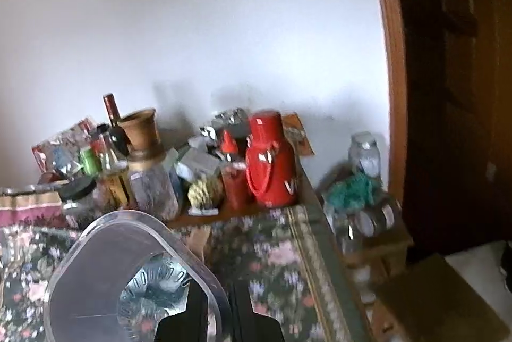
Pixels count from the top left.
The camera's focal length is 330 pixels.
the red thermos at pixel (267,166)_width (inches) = 3.9
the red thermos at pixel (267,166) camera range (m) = 0.614
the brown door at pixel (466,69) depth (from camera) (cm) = 115.9
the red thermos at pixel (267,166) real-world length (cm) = 19.4
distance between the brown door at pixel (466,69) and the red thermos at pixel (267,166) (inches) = 56.2
